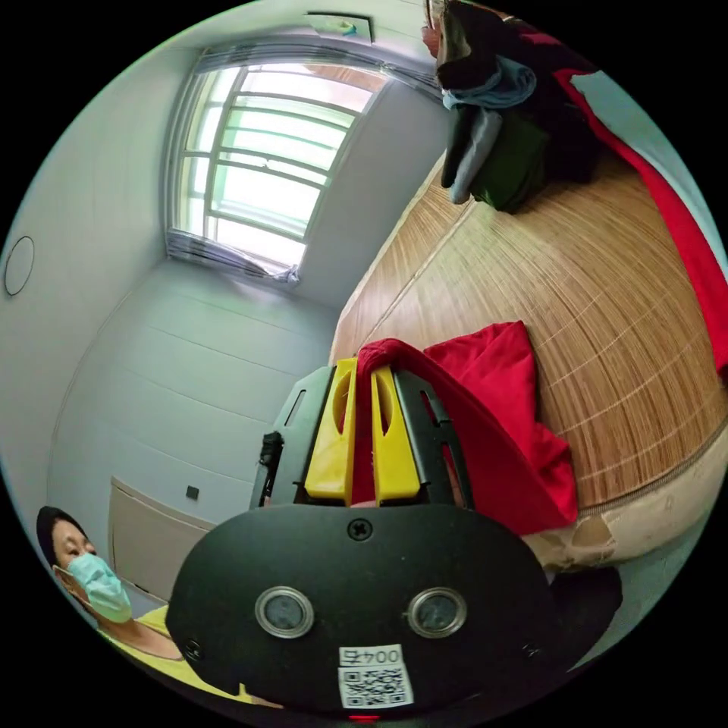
1. which of the spot at pixel (530, 316) and the spot at pixel (235, 510) does the camera see from farther away
Options: the spot at pixel (530, 316) | the spot at pixel (235, 510)
the spot at pixel (235, 510)
2. What's the range from the camera to the spot at pixel (219, 435)?
Options: 1.49 metres | 6.01 metres | 12.07 metres | 3.00 metres
1.49 metres
3. Can you tell how far the spot at pixel (311, 337) is from the camera?
Options: 4.38 metres | 2.49 metres | 7.72 metres
2.49 metres
4. So how far is the spot at pixel (269, 283) from the spot at pixel (367, 524)?
Options: 0.81 metres | 1.52 metres | 5.44 metres | 2.88 metres
2.88 metres
5. I'm wondering how far the spot at pixel (219, 435) is from the spot at pixel (235, 510).
Options: 1.28 metres | 5.29 metres | 0.63 metres | 2.60 metres
0.63 metres
6. How distant is the spot at pixel (453, 247) from the spot at pixel (311, 337)?
Options: 1.32 metres | 2.12 metres
2.12 metres
7. Would you say the spot at pixel (269, 283) or the spot at pixel (453, 247) is farther from the camera?
Options: the spot at pixel (269, 283) | the spot at pixel (453, 247)
the spot at pixel (269, 283)
